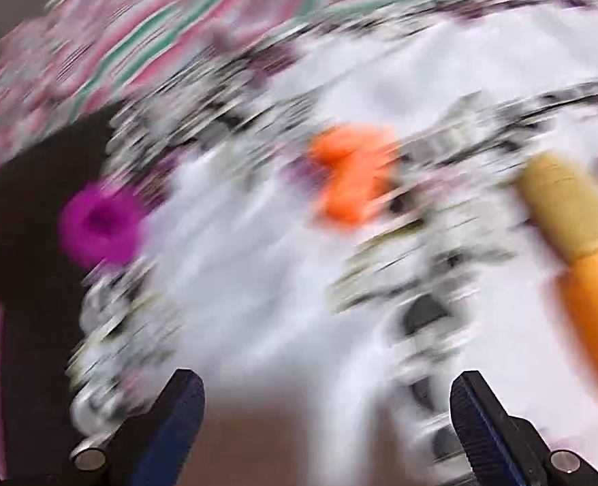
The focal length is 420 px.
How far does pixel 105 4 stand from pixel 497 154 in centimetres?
64.1

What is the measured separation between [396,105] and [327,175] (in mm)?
80

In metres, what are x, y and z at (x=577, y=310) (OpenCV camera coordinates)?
(0.130, 0.030, 0.163)

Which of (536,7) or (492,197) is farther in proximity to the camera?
(536,7)

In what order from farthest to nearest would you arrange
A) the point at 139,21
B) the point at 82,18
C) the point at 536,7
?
1. the point at 82,18
2. the point at 139,21
3. the point at 536,7

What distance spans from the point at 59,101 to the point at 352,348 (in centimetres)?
60.5

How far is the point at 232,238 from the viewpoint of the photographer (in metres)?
0.246

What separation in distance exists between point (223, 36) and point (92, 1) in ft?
1.087

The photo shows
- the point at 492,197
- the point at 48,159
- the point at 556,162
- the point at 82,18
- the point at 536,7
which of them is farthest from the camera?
the point at 82,18

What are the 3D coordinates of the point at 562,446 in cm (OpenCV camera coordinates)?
(11.2, 8.7, 13.8)

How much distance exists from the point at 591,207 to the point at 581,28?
0.251 meters

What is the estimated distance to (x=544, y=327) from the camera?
0.171m

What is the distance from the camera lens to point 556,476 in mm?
61

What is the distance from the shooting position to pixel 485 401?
89 millimetres

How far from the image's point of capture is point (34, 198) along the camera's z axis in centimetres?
35.4

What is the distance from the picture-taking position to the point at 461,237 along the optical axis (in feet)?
0.691

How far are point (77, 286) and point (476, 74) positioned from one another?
0.332 meters

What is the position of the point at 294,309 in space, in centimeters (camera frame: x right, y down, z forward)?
(-0.2, 3.4, 21.1)

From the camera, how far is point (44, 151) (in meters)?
0.402

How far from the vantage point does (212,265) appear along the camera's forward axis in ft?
0.784

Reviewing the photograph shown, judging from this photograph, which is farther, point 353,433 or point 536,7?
point 536,7

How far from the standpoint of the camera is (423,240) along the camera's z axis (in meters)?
0.215

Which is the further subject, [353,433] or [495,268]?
[495,268]
